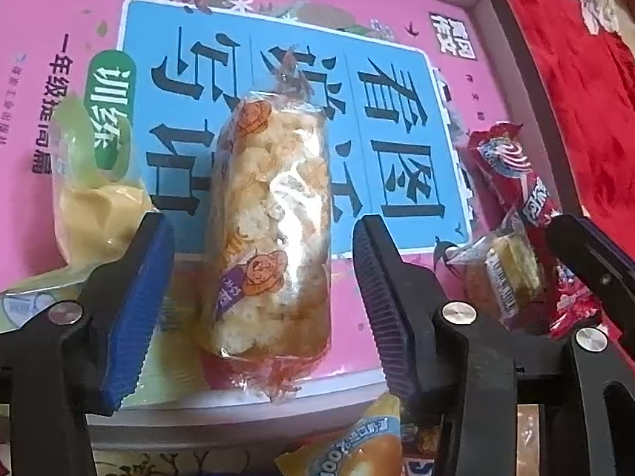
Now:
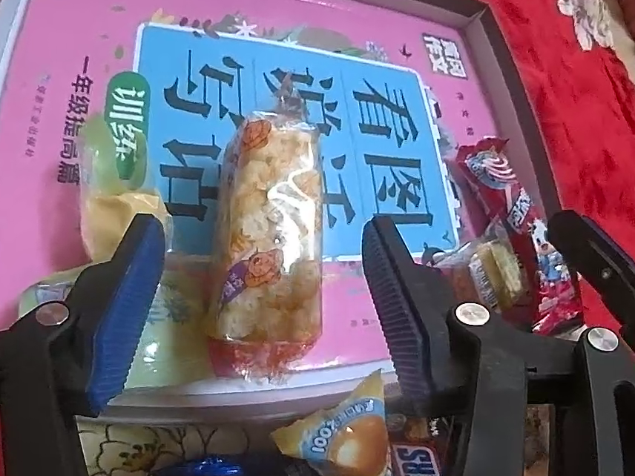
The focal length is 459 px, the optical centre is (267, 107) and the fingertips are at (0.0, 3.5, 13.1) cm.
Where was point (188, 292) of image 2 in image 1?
[178, 295]
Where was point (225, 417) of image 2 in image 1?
[222, 438]
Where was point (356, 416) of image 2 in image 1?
[369, 437]
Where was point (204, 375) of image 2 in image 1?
[197, 389]
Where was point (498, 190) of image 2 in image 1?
[513, 179]
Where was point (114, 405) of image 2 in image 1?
[103, 424]
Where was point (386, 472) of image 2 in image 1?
out of view
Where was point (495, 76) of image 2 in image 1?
[505, 58]
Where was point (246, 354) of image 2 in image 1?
[245, 370]
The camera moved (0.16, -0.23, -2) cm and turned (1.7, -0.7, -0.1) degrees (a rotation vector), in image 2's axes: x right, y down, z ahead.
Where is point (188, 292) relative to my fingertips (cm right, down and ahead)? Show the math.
In image 1: (178, 295)
Lens distortion: large, but it has little effect on this depth
Corrected for the turn = (178, 295) rotated by (-1.7, 0.7, 0.1) degrees = (182, 310)
Shift in y = 310 − 292 = 18 px
Pixels from centre = 310 − 107 = 203 px
Depth = (focal length × move down − pixels from centre × move ahead) / shift = (459 × (-0.23) − 203 × (-2)) / 18 = (-105.57 − (-406)) / 18 = 300.43 / 18 = 16.7 cm
Right of the camera ≈ -3.1 cm
Down from the camera ≈ 7.2 cm
From the fingertips = (right, down, depth) − fingertips = (-3.1, 7.2, 16.7) − (0.0, 3.5, 13.1) = (-3.1, 3.7, 3.6) cm
Would closing now pinch that exact spot? no
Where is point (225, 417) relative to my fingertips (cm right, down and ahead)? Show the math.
In image 1: (222, 438)
Lens distortion: too large to triangulate
Depth ≈ 12.0 cm
Right of the camera ≈ -1.3 cm
Down from the camera ≈ 9.8 cm
From the fingertips = (right, down, depth) − fingertips = (-1.3, 9.8, 12.0) − (0.0, 3.5, 13.1) = (-1.3, 6.3, -1.1) cm
Would closing now pinch that exact spot? no
